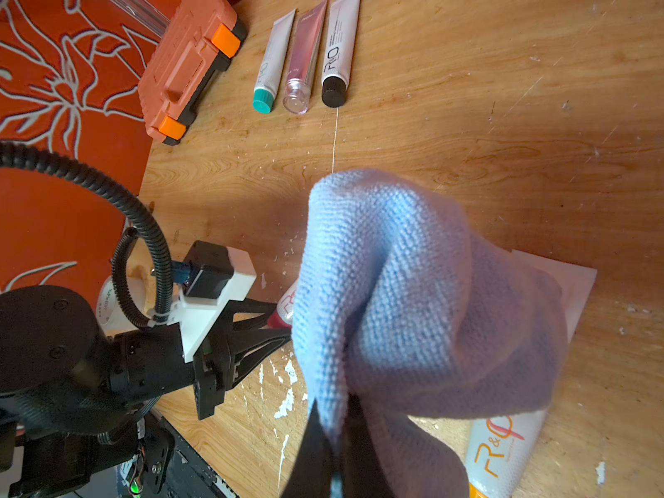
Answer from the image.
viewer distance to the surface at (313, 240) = 8.8 centimeters.
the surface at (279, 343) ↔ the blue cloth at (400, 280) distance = 26.1 centimeters.
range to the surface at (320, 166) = 34.6 centimeters.
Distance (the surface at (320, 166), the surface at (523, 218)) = 22.3 centimeters.
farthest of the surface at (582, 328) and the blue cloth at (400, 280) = The surface at (582, 328).
